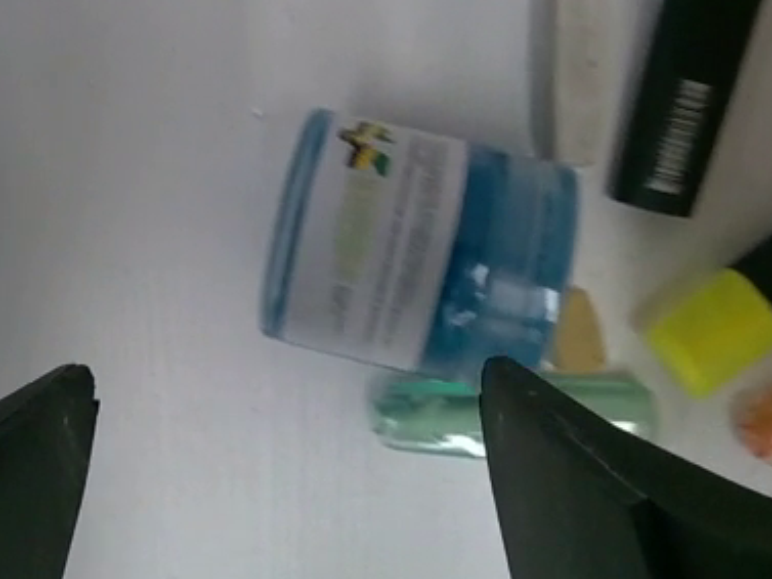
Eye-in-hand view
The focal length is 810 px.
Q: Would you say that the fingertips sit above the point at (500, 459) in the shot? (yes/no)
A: Yes.
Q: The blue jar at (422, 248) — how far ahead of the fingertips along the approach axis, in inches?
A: 1.7 inches.
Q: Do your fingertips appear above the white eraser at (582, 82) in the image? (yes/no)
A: No.
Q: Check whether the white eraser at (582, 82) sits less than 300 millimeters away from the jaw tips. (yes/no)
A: Yes.
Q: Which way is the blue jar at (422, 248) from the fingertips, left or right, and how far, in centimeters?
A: Right 3.0 centimeters.
